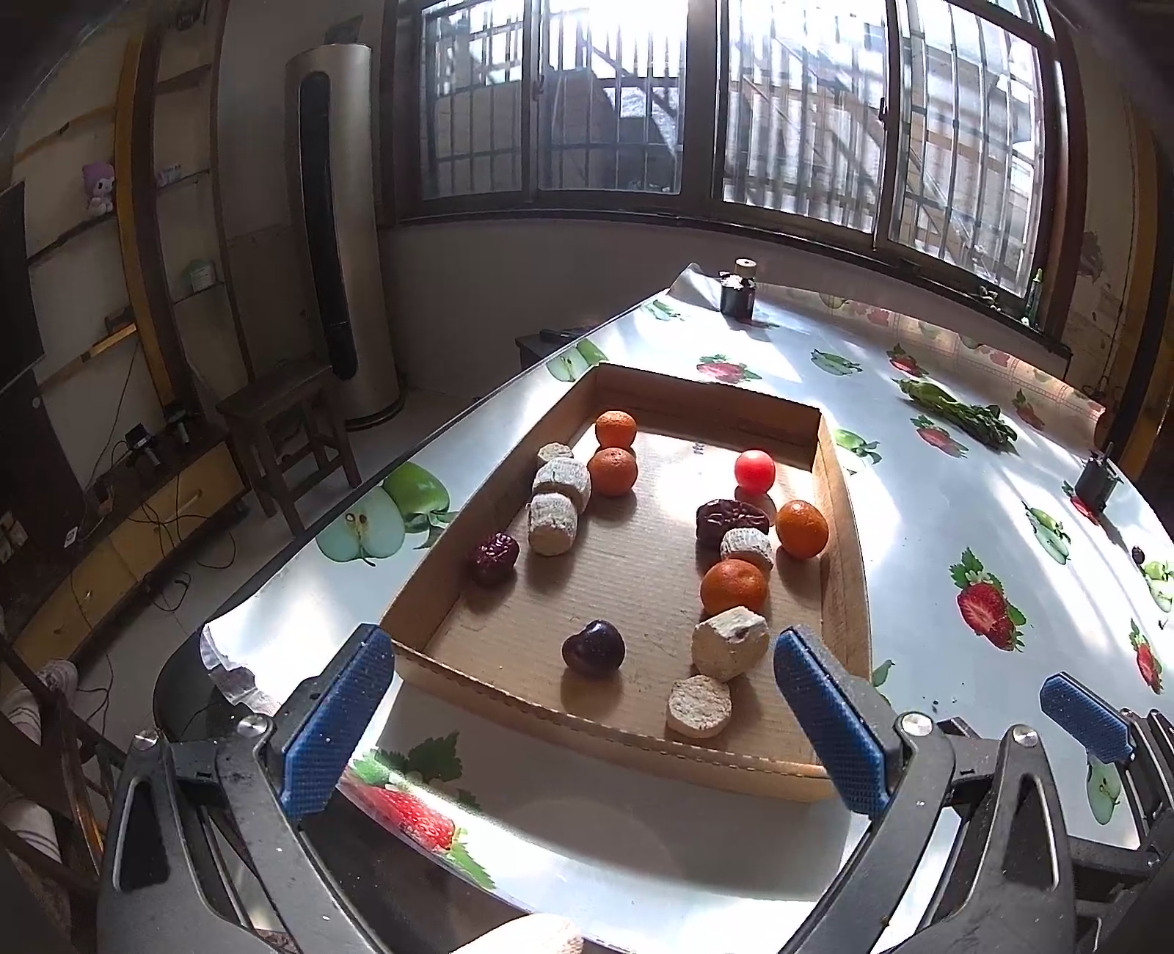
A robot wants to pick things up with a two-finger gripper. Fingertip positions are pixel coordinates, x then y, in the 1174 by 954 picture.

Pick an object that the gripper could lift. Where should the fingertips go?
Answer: [[516, 514], [605, 518]]

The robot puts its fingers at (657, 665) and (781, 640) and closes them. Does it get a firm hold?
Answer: Yes

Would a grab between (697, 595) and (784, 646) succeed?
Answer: No

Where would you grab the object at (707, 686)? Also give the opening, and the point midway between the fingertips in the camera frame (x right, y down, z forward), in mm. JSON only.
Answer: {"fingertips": [[656, 653], [756, 706]], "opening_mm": 53, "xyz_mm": [54, 83, 185]}

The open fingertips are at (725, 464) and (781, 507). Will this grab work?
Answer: Yes

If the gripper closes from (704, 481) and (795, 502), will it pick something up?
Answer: Yes

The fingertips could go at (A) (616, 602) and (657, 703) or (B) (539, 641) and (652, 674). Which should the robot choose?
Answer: B

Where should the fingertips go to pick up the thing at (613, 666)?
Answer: [[591, 606], [597, 716]]

